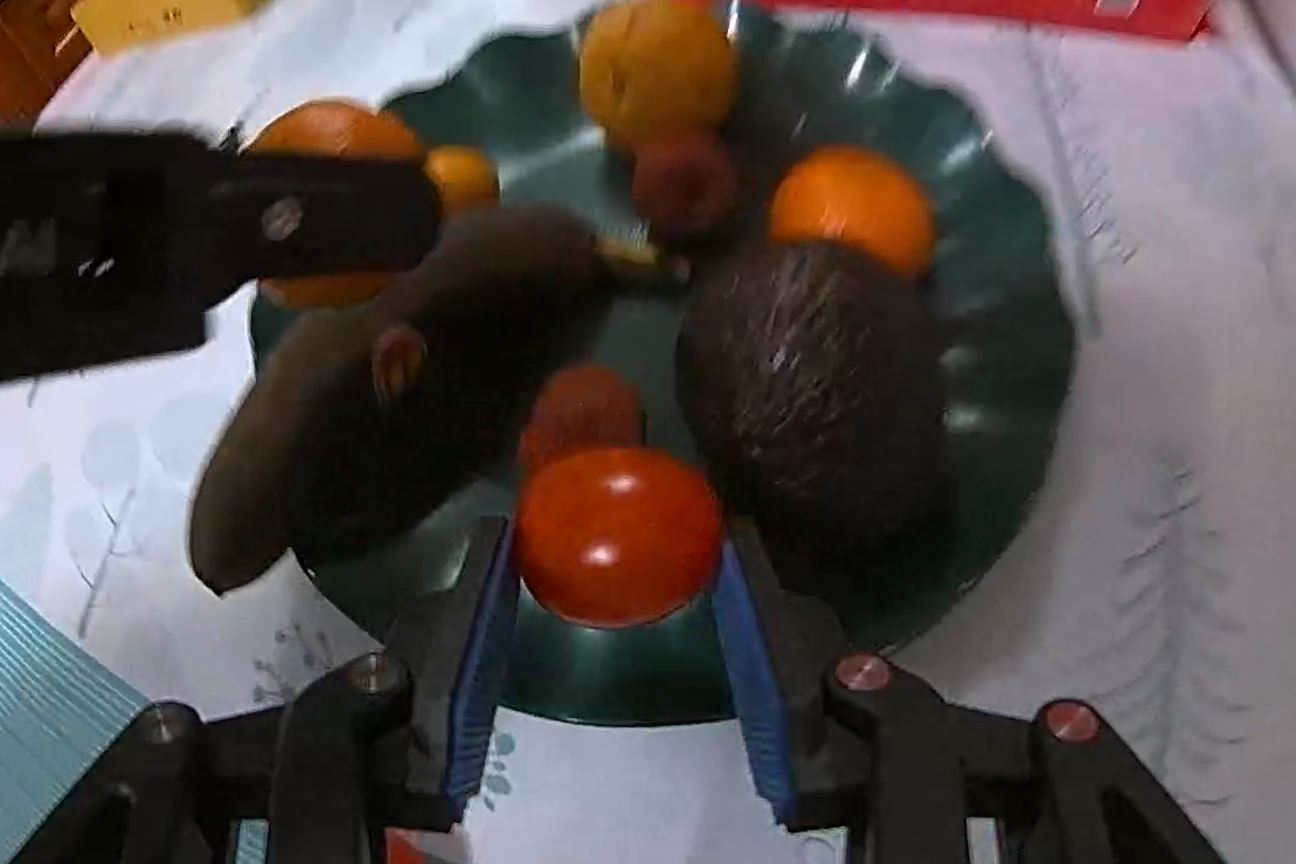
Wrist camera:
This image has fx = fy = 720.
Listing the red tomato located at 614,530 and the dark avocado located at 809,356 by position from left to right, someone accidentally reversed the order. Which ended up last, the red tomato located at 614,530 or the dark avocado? The red tomato.
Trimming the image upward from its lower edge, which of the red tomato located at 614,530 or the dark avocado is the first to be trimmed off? The red tomato.
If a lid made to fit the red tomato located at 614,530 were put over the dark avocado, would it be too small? Yes.
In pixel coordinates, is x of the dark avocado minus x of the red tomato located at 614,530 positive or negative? Positive.
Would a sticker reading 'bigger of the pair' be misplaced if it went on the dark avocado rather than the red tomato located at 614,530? No.
